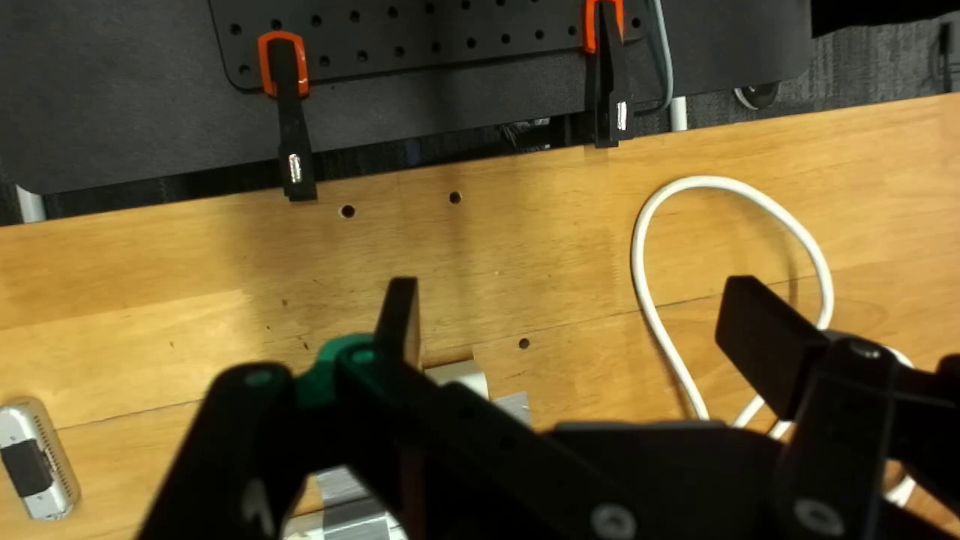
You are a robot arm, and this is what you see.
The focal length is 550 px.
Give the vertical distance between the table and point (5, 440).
2.0 cm
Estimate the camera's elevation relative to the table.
42.0 cm
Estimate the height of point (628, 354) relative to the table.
0.0 cm
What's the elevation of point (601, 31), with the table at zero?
2.9 cm
